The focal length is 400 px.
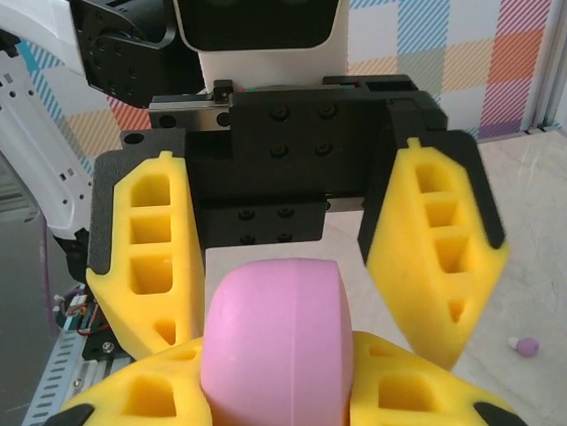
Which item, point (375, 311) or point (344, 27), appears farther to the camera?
point (375, 311)

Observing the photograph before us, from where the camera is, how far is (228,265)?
579 millimetres

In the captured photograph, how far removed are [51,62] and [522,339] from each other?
2.545 ft

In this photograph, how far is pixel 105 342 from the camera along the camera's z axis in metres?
0.49

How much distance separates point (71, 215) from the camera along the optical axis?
16.70 inches

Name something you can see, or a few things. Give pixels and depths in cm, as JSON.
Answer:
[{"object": "tiny purple earbud", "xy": [527, 346], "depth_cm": 40.8}]

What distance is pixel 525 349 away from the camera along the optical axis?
1.341ft

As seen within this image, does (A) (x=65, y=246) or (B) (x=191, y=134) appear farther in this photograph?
(A) (x=65, y=246)

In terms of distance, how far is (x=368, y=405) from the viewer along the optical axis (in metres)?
0.06

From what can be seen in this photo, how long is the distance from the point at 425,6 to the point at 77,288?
71.6 centimetres

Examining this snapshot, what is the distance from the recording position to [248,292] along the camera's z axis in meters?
0.07

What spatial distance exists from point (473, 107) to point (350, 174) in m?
0.75

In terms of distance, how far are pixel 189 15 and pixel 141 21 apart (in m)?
0.13

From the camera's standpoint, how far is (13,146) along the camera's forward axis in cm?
37.8

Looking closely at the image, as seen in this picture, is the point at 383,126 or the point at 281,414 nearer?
the point at 281,414

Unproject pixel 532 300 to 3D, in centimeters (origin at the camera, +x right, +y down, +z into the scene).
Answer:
(28.9, 10.1, 46.3)

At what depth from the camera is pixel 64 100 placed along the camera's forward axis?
26.99 inches

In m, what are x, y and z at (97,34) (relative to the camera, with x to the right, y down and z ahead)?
(-0.104, -0.100, 0.218)
